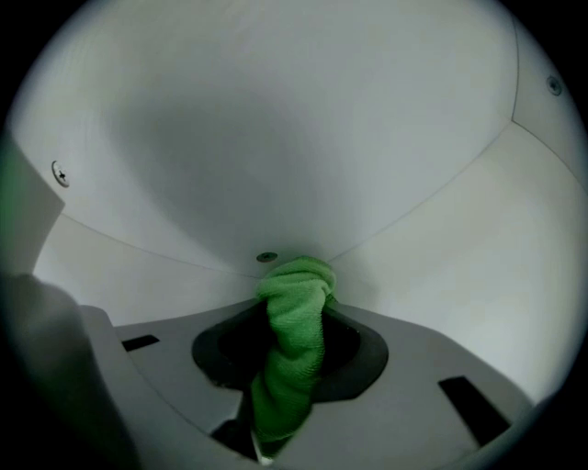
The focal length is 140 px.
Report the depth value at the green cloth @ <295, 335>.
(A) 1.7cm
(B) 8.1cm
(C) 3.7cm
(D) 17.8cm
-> B
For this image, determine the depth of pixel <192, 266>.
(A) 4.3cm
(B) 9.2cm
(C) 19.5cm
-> B
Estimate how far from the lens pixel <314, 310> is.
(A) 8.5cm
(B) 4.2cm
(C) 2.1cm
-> A
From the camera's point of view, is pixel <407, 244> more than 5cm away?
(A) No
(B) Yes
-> B
